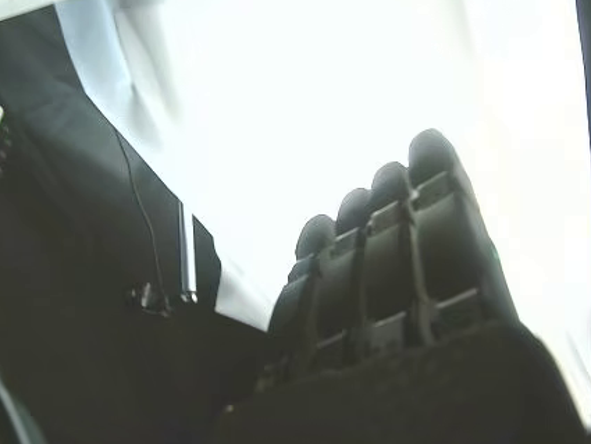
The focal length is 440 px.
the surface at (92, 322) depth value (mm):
763
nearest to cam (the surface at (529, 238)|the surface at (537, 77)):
surface at (537, 77)
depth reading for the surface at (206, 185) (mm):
723
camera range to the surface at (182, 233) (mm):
758
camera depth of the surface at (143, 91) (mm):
678
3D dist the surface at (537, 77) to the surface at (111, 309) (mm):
721
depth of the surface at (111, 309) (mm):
774
